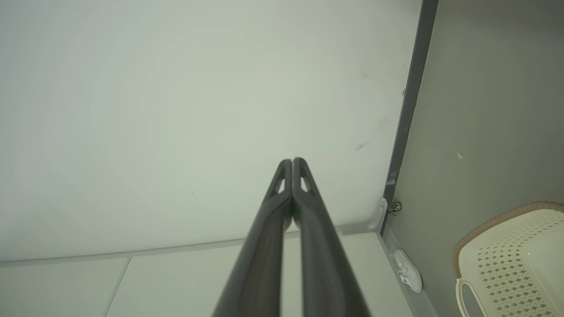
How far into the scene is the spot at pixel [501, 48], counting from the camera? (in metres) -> 0.414m from the camera.
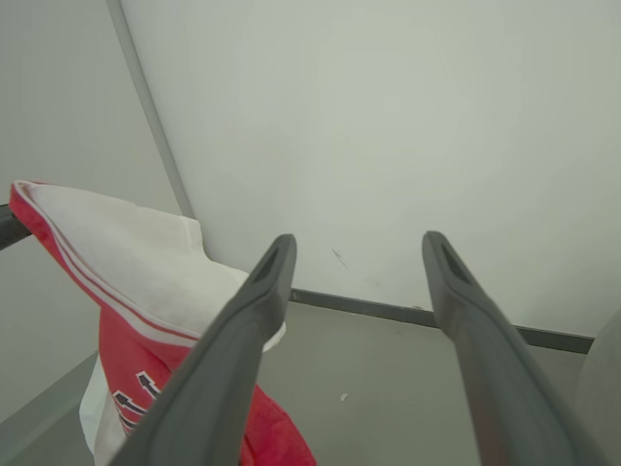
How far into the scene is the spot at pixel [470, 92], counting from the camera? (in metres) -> 0.479m from the camera.
